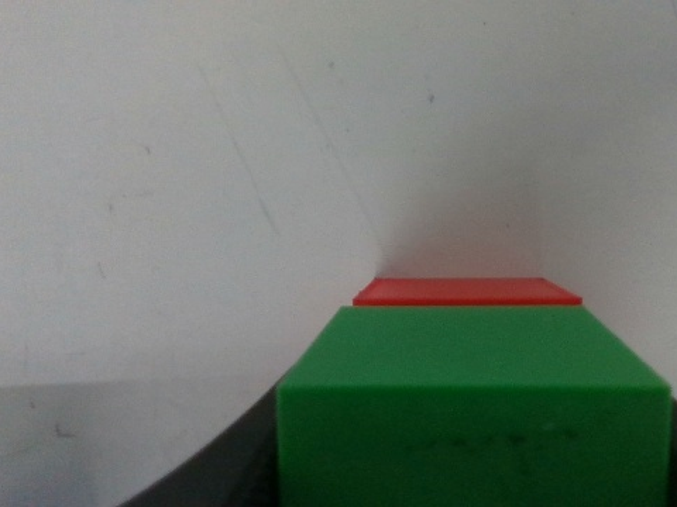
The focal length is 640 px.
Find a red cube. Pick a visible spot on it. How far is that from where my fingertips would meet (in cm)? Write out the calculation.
Where the fingertips would meet: pixel (461, 422), depth ≈ 11.9 cm
Red cube: pixel (466, 293), depth ≈ 16.9 cm
Ahead = object depth − fingertip depth = 16.9 − 11.9 = 5.0 cm
Right of the fingertips ≈ 0.4 cm
Down from the fingertips ≈ -2.1 cm
Total distance = √(ahead² + right² + down²) = √(5.0² + 0.4² + (-2.1)²) = 5.4 cm
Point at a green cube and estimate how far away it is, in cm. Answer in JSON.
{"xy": [477, 402], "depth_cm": 9.1}
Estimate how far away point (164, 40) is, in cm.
18.0
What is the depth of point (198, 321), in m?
0.186
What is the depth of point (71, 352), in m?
0.187
